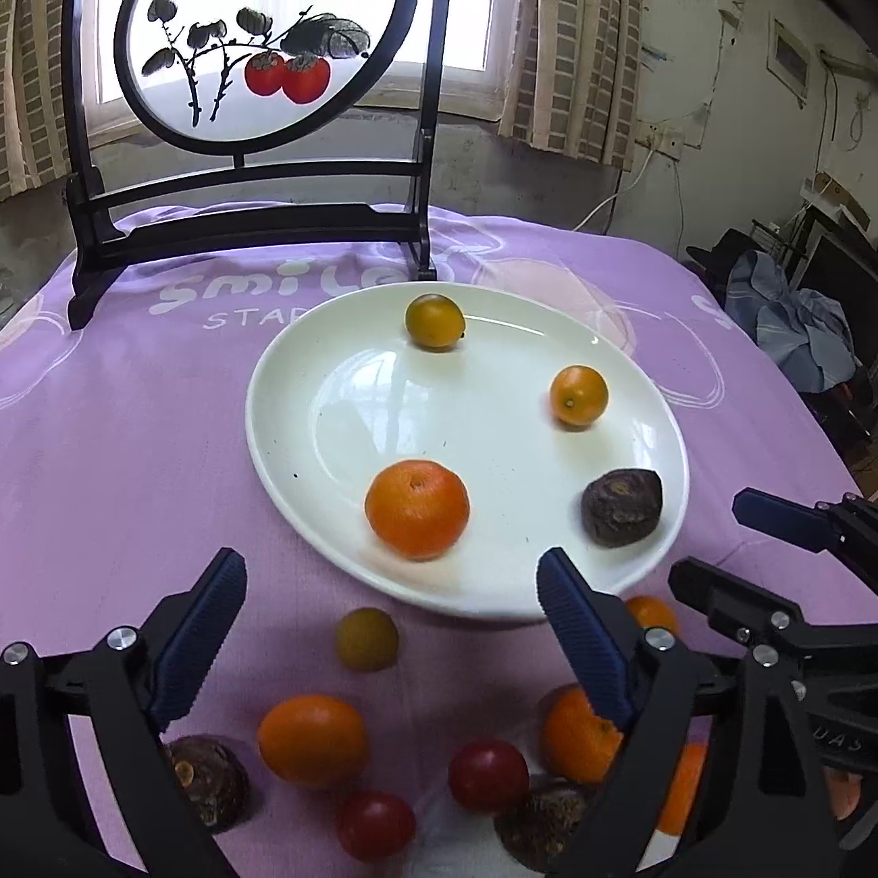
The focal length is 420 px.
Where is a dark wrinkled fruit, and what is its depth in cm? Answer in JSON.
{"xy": [621, 507], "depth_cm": 17.8}
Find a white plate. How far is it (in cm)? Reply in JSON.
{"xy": [329, 419], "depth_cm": 23.5}
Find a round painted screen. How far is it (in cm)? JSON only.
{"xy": [255, 136], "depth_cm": 27.4}
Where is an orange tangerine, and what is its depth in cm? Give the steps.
Location: (417, 507)
Edge pixels: (372, 481), (461, 536)
Size in pixels = √((461 - 372)² + (536 - 481)²) = 105 px
True size ≈ 4.3 cm
Distance = focal length × true size / size in pixels = 420 × 4.3 / 105 = 17.2 cm
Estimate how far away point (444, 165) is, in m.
0.833
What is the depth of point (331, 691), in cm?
14.5
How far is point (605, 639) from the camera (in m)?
0.072
